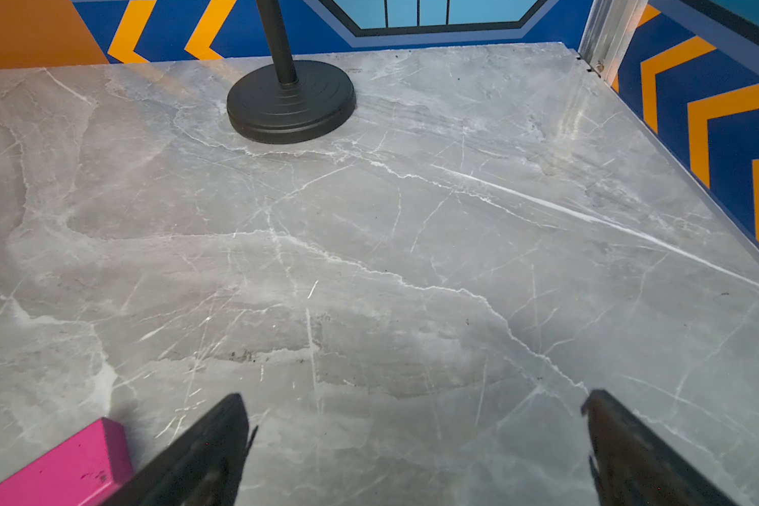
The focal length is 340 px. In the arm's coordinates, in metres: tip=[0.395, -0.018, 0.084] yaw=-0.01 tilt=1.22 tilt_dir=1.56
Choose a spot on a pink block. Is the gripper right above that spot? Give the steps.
Pink block: pixel (58, 479)
Spot straight below the gripper: (419, 464)
Offset right in the image ~ -0.144 m
Offset up in the image ~ -0.007 m
Image right, in the arm's axes = (cos(yaw), sin(yaw)) = (cos(-0.01), sin(-0.01)) = (1.000, -0.010)
Image up, in the arm's axes = (-sin(yaw), cos(yaw)) = (0.010, 1.000)
Move = offset right * image right + offset up * image up = -0.144 * (1.000, -0.010) + (-0.007) * (0.010, 1.000) = (-0.144, -0.006) m
Target = tip + move = (0.395, -0.018) + (-0.144, -0.006) = (0.251, -0.024) m
Distance to move = sqrt((-0.144)**2 + (-0.006)**2) = 0.144 m
Lined up (within 0.02 m)? 0.144 >= 0.02, so no
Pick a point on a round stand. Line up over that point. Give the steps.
Round stand: pixel (291, 101)
Spot straight below the gripper: (419, 464)
Offset right in the image ~ -0.114 m
Offset up in the image ~ 0.246 m
Image right, in the arm's axes = (cos(yaw), sin(yaw)) = (cos(-0.01), sin(-0.01)) = (1.000, -0.010)
Image up, in the arm's axes = (-sin(yaw), cos(yaw)) = (0.010, 1.000)
Move = offset right * image right + offset up * image up = -0.114 * (1.000, -0.010) + 0.246 * (0.010, 1.000) = (-0.112, 0.247) m
Target = tip + move = (0.395, -0.018) + (-0.112, 0.247) = (0.283, 0.229) m
Distance to move = sqrt((-0.112)**2 + 0.247**2) = 0.271 m
Lined up before the move (within 0.02 m)? 0.271 >= 0.02, so no
